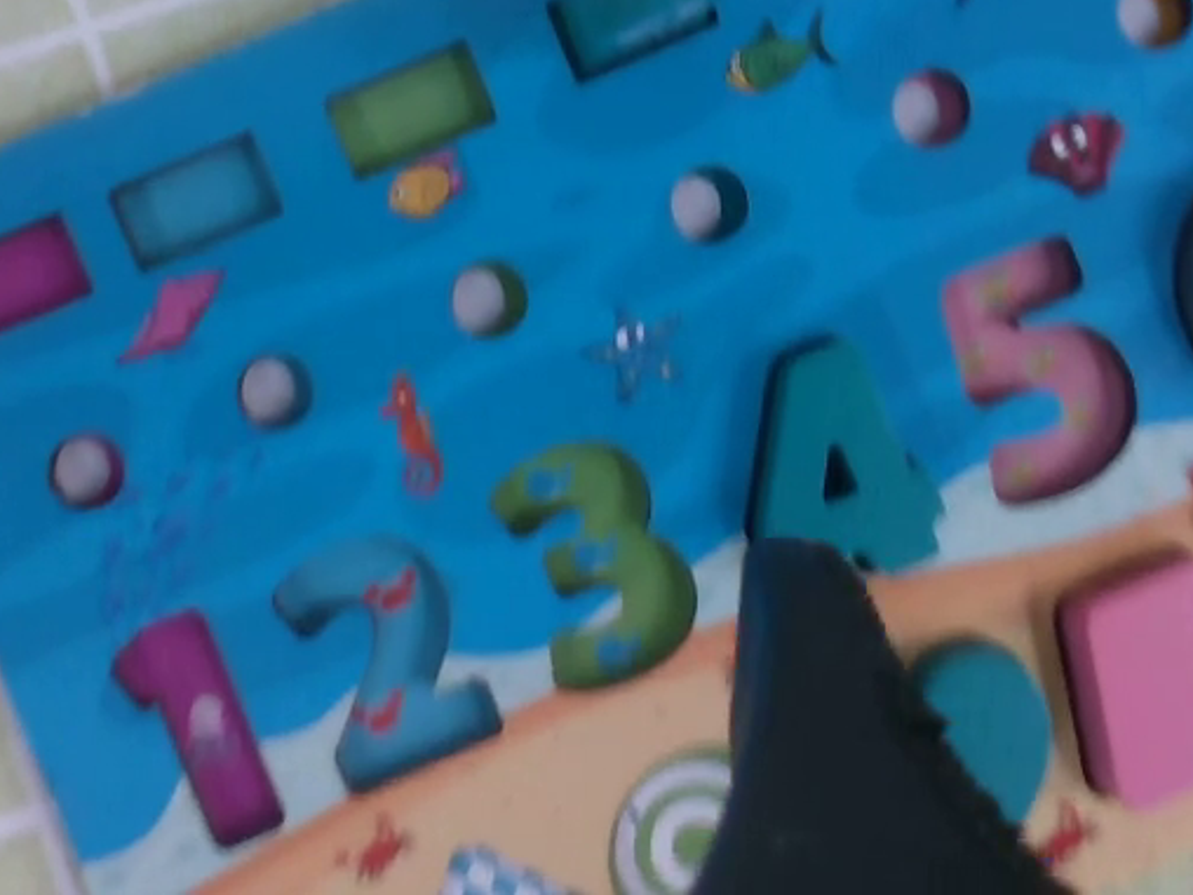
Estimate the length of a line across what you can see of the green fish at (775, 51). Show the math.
True size ~ 1.6 cm
Edges: (729, 70), (821, 34)
Apparent size = sqrt((821 - 729)**2 + (70 - 34)**2) = 99 px
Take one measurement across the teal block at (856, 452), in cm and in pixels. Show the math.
True size ~ 2.5 cm
Edges: (762, 438), (915, 461)
Apparent size = sqrt((915 - 762)**2 + (461 - 438)**2) = 155 px
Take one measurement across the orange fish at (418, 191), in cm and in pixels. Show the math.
True size ~ 1.3 cm
Edges: (395, 213), (454, 159)
Apparent size = sqrt((454 - 395)**2 + (213 - 159)**2) = 80 px
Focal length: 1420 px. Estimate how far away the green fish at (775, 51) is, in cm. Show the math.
Depth = focal length * true size / apparent size = 1420 * 1.6 / 99 = 22.9 cm
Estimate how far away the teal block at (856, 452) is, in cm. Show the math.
Depth = focal length * true size / apparent size = 1420 * 2.5 / 155 = 22.9 cm
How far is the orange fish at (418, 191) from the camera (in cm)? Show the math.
Depth = focal length * true size / apparent size = 1420 * 1.3 / 80 = 23.1 cm
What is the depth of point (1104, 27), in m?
0.235
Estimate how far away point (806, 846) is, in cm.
6.7
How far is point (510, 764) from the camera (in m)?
0.235
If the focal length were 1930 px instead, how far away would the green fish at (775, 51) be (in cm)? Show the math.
Depth = focal length * true size / apparent size = 1930 * 1.6 / 99 = 31.2 cm
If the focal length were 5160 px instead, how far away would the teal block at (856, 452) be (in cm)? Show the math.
Depth = focal length * true size / apparent size = 5160 * 2.5 / 155 = 83.2 cm
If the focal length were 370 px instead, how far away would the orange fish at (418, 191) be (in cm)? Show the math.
Depth = focal length * true size / apparent size = 370 * 1.3 / 80 = 6.0 cm
